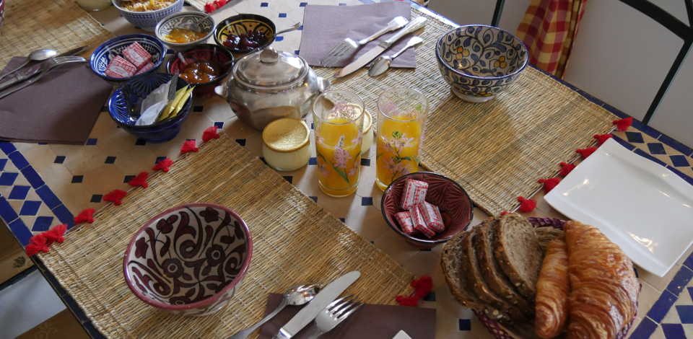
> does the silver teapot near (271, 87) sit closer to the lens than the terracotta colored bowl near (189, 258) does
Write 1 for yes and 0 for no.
0
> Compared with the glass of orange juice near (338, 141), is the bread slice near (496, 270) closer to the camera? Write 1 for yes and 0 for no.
1
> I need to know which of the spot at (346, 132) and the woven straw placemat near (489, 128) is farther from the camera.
From the camera's viewpoint, the farther of the spot at (346, 132) and the woven straw placemat near (489, 128) is the woven straw placemat near (489, 128).
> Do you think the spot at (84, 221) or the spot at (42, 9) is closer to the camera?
From the camera's viewpoint, the closer of the spot at (84, 221) and the spot at (42, 9) is the spot at (84, 221).
